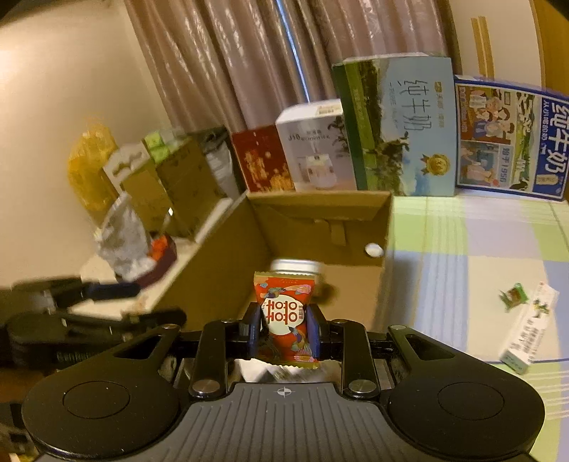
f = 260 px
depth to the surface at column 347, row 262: 392 millimeters
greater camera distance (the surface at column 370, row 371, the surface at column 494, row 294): The surface at column 494, row 294
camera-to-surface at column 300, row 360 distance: 119 millimeters
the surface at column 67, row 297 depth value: 164 millimeters
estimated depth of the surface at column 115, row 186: 1145 millimeters
